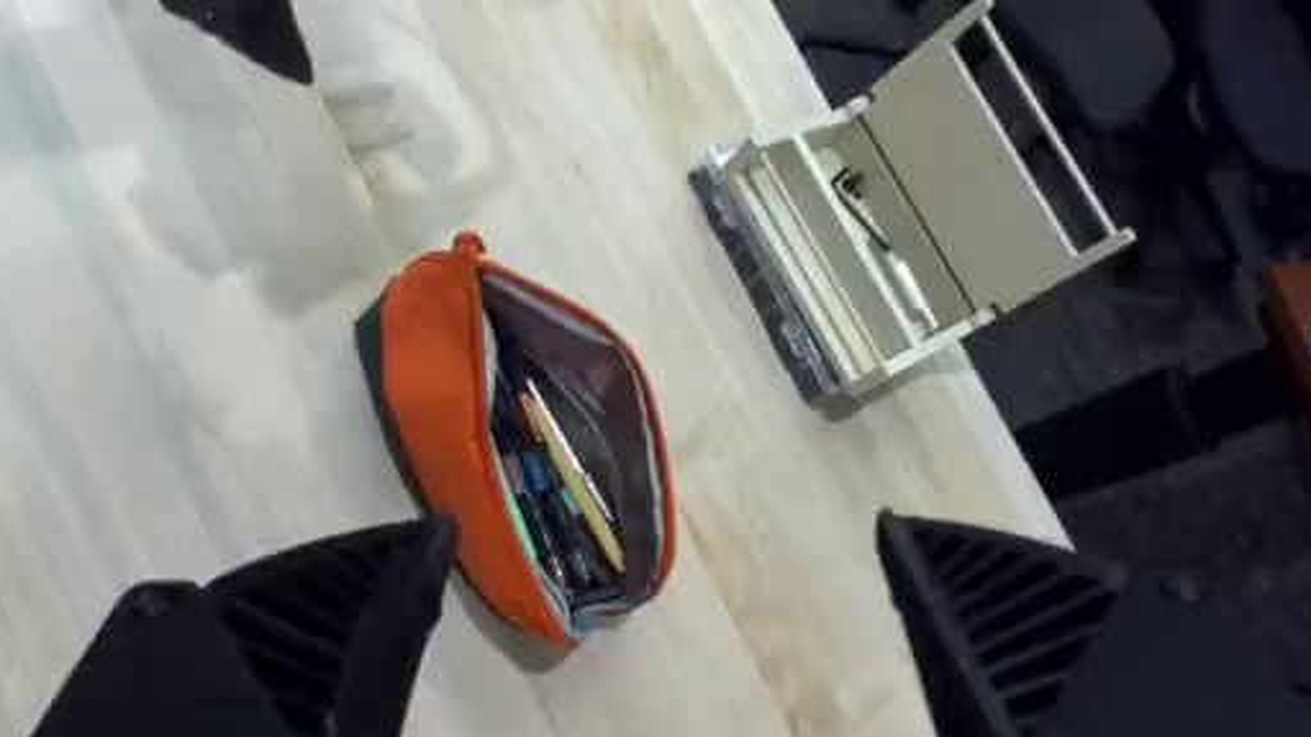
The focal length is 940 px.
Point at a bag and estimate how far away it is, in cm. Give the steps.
Pixel: (524, 476)
Edges: (420, 258), (636, 607)
Size in pixels = sqrt((636 - 420)**2 + (607 - 258)**2) = 410 px
Real size ~ 21.8 cm
Depth = focal length * real size / size in pixels = 940 * 21.8 / 410 = 50.0 cm
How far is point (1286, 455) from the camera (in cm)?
250.8
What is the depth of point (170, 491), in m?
0.47
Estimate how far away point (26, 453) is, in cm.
44.2
